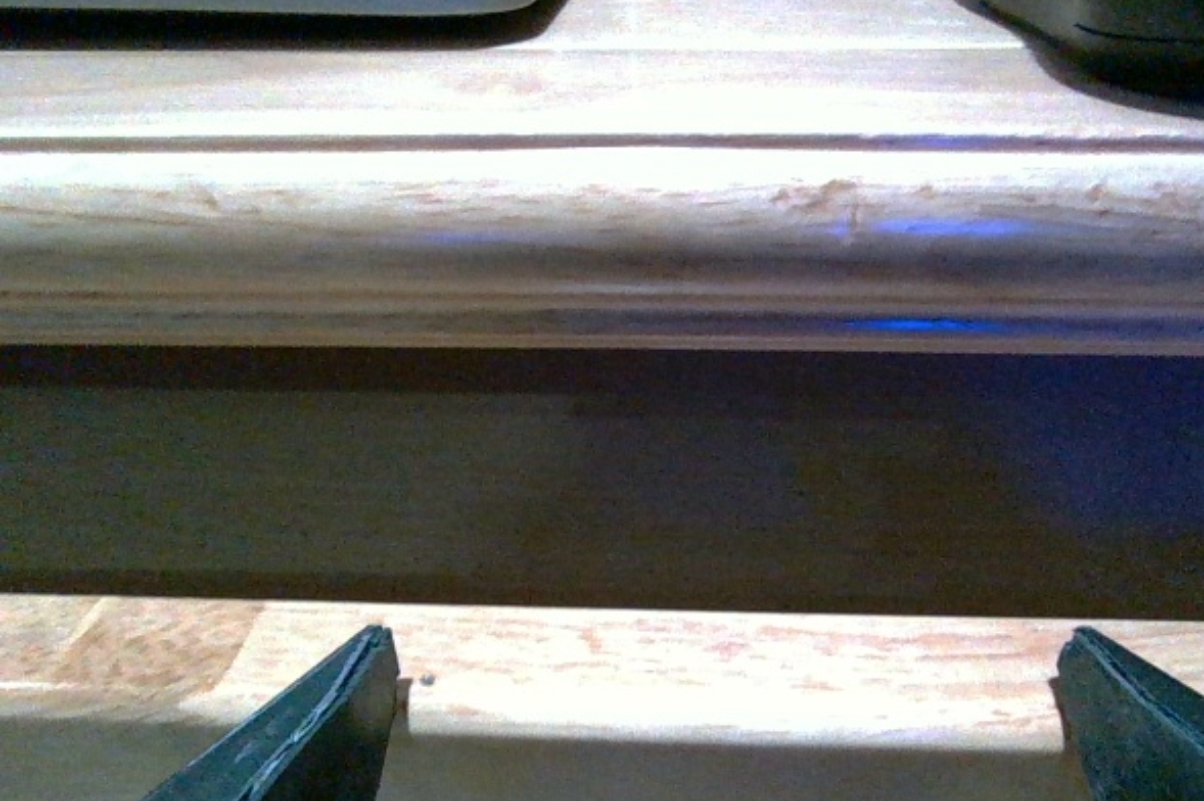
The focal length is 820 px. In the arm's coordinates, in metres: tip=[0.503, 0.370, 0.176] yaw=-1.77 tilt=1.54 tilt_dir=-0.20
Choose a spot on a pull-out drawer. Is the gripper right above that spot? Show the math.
Pull-out drawer: pixel (716, 732)
Spot straight below the gripper: (719, 700)
Offset right in the picture: about 0.000 m
Offset up in the picture: about -0.004 m
Picture right, in the arm's axes = (cos(yaw), sin(yaw)) = (cos(-1.77), sin(-1.77)) = (-0.198, -0.980)
Picture up, in the arm's axes = (-sin(yaw), cos(yaw)) = (0.980, -0.198)
Move = offset right * picture right + offset up * picture up = 0.000 * (-0.198, -0.980) + (-0.004) * (0.980, -0.198) = (-0.004, 0.001) m
New position = tip + move = (0.503, 0.370) + (-0.004, 0.001) = (0.499, 0.371) m
Length of the move = sqrt((-0.004)^2 + 0.001^2) = 0.004 m
Lined up (within 0.02 m)? 0.004 < 0.02, so yes
